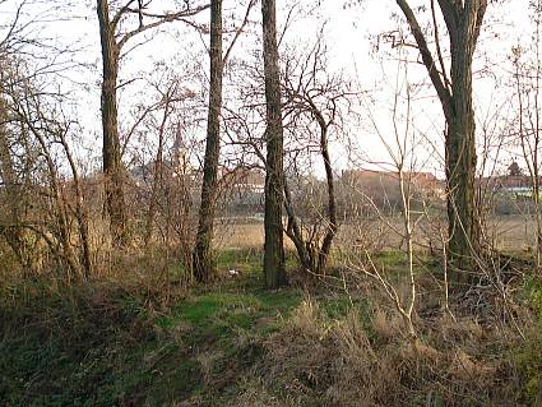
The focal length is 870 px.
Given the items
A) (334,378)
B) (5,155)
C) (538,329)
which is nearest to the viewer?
(538,329)

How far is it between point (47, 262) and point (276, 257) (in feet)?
15.5

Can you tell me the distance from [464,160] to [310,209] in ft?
14.3

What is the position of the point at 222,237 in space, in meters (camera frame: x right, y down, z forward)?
(-0.94, 0.67, 17.02)

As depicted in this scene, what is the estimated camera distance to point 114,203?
17053 mm

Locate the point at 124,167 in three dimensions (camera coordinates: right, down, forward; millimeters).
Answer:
(-2850, -696, 17059)

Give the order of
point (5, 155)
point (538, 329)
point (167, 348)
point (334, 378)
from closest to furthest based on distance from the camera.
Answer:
1. point (538, 329)
2. point (334, 378)
3. point (167, 348)
4. point (5, 155)

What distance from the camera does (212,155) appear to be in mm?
16536

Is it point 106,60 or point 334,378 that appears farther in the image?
point 106,60

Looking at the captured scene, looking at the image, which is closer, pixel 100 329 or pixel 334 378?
pixel 334 378

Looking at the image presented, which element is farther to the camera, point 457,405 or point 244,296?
point 244,296

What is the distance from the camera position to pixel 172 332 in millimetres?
14700

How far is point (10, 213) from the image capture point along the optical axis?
57.8ft

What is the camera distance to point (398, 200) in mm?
12007

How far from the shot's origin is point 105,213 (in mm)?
17264

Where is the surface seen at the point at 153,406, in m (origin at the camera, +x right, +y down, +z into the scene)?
(-1.80, 3.12, 13.48)

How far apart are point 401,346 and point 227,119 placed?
667 cm

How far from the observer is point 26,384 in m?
15.9

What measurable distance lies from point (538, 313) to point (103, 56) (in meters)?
12.7

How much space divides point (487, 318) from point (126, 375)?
6232 mm

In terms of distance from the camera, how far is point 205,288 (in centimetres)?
1662

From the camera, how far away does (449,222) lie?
13020mm

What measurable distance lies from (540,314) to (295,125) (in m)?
7.19
